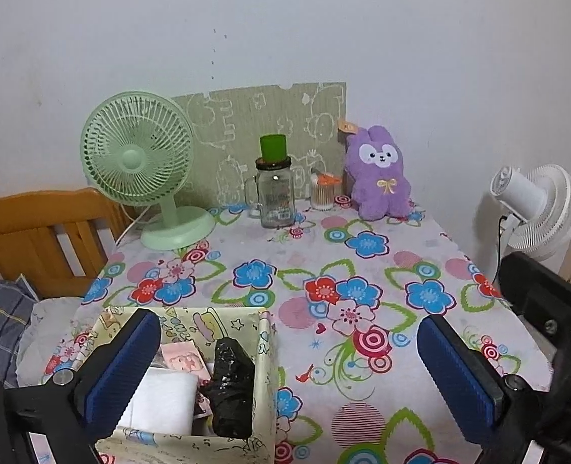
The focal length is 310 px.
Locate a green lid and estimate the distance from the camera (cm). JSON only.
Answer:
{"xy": [273, 148], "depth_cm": 58.5}

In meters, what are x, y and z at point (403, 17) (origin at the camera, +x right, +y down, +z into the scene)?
(0.279, -0.504, 0.567)

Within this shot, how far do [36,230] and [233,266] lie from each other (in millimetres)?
689

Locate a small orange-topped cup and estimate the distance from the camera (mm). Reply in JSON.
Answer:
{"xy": [324, 191], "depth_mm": 686}

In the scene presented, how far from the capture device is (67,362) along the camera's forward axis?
34.5 centimetres

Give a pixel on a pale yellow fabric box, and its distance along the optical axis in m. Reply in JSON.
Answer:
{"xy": [193, 451], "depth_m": 0.187}

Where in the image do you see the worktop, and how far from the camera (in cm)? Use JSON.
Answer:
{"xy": [334, 274], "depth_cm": 50.4}

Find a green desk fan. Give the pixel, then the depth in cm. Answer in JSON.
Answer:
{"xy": [143, 169], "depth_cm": 48.0}

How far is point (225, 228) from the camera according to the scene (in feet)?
2.186

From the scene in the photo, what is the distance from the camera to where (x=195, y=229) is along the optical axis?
2.086ft

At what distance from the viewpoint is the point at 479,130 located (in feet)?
2.350

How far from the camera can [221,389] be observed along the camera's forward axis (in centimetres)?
26.0

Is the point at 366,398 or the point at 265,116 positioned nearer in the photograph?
the point at 366,398

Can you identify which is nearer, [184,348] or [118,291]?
[184,348]

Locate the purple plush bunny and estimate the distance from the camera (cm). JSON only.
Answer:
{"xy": [377, 174], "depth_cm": 63.4}

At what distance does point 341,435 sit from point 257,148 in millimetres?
616

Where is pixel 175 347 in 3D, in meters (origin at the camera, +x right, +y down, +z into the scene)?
(-0.120, 0.127, 0.309)

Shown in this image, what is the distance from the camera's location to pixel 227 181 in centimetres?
74.5

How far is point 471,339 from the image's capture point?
1.133 ft

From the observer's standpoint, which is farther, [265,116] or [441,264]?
[265,116]

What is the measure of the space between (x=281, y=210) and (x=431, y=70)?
51.5cm

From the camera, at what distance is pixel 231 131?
687 millimetres

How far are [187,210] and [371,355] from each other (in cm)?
52.9
